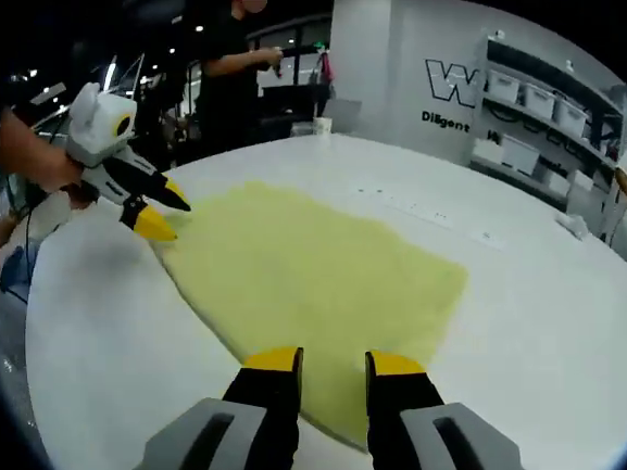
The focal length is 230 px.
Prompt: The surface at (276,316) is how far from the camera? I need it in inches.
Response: 6.5 in

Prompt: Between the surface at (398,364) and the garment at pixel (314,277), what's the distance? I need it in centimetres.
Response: 12.7 cm

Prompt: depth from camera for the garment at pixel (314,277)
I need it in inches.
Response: 8.1 in

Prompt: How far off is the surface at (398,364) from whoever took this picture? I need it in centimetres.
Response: 8.4 cm

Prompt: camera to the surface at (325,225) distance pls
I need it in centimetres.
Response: 28.3 cm

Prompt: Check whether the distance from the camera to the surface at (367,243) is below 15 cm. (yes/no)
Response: No

